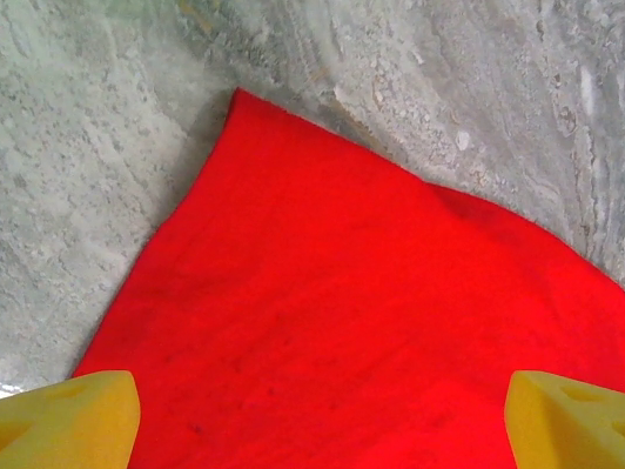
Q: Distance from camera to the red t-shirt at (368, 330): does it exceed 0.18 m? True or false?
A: true
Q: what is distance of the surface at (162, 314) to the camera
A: approximately 0.182 m
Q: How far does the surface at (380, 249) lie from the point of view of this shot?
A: approximately 0.226 m
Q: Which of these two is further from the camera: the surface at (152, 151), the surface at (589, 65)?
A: the surface at (589, 65)
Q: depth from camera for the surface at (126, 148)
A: approximately 0.164 m
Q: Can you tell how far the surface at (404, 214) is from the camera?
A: approximately 0.217 m
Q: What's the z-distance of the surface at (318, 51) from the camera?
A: approximately 0.193 m
